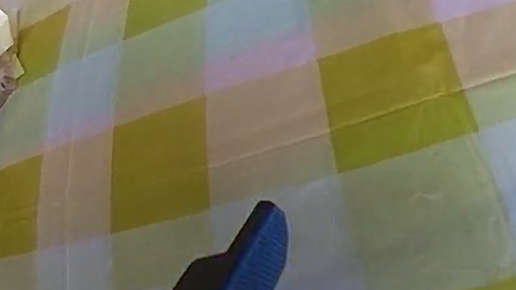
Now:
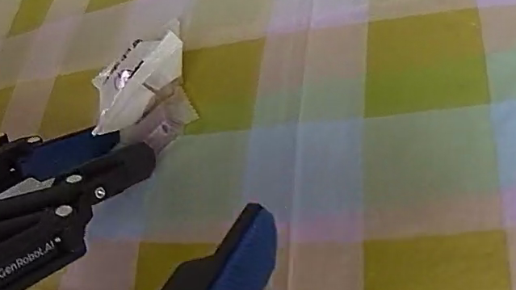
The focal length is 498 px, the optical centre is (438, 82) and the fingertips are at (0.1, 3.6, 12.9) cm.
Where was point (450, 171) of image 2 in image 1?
[172, 63]
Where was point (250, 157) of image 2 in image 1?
[53, 90]
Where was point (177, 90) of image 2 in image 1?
[13, 57]
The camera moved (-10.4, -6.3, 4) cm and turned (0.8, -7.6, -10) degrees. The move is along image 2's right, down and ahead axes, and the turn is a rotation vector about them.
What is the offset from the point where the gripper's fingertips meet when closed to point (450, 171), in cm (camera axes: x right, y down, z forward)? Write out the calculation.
Match in image 1: (172, 63)
Lens distortion: too large to triangulate
Estimated depth ≈ 20.1 cm
Right of the camera = (x - centre x) × depth / focal length = (450 - 438) × 20.1 / 498 = 0.5 cm
Down from the camera = (y - centre y) × depth / focal length = (171 - 82) × 20.1 / 498 = 3.6 cm
Offset = (right, down, depth) - fingertips = (0.5, 3.6, 20.1) - (0.1, 3.6, 12.9) = (0.4, 0.0, 7.2) cm
If I closed now, would that point be between the fingertips? no
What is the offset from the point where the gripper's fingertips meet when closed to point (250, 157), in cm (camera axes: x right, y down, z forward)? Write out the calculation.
Match in image 1: (53, 90)
Lens distortion: too large to triangulate
Estimated depth ≈ 21.6 cm
Right of the camera ≈ -8.6 cm
Down from the camera ≈ 3.5 cm
Offset = (right, down, depth) - fingertips = (-8.6, 3.5, 21.6) - (0.1, 3.6, 12.9) = (-8.7, -0.1, 8.7) cm
If I closed now, would that point be between the fingertips? no
